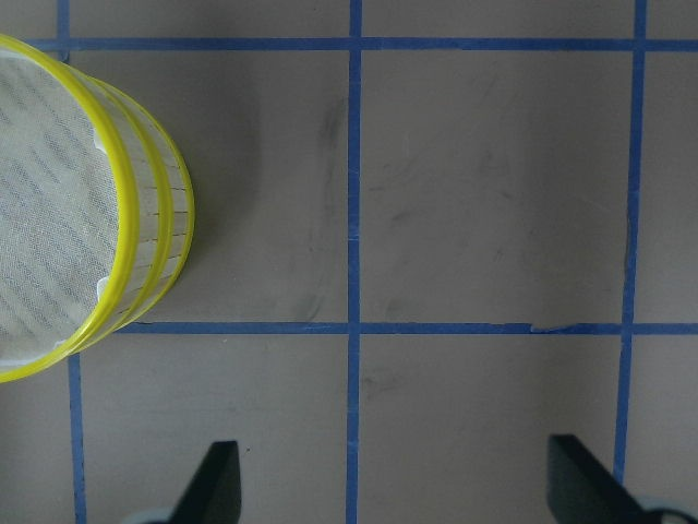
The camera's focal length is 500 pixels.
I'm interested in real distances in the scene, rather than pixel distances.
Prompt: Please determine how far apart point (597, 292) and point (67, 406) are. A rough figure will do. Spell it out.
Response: Nineteen inches.

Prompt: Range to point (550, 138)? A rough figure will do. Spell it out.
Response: Seventeen inches.

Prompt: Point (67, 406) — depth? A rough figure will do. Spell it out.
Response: Seventeen inches.

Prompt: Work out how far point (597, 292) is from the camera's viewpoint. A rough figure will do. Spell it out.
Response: Seventeen inches.

